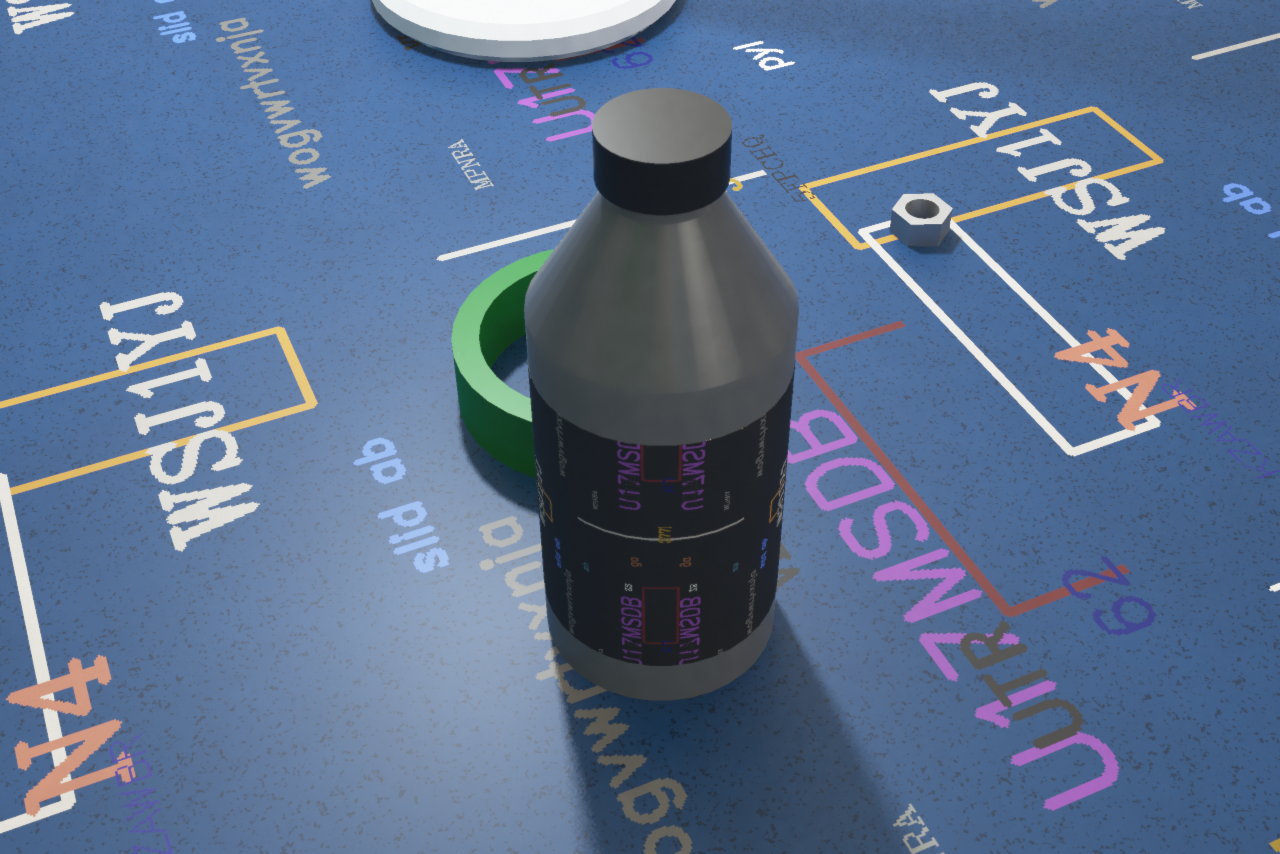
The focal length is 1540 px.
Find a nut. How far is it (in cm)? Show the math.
Pixel: (920, 220)
Endpoints: (891, 220), (950, 220)
Size in pixels = 950 - 891 = 59 px
Real size ≈ 2.1 cm
Depth = focal length * real size / size in pixels = 1540 * 2.1 / 59 = 54.8 cm
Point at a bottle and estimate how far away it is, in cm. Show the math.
Pixel: (661, 409)
Endpoints: (530, 394), (792, 394)
Size in pixels = 792 - 530 = 262 px
Real size ≈ 6.2 cm
Depth = focal length * real size / size in pixels = 1540 * 6.2 / 262 = 36.4 cm
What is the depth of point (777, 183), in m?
0.593
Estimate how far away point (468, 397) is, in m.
0.478
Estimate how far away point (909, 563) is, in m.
0.449
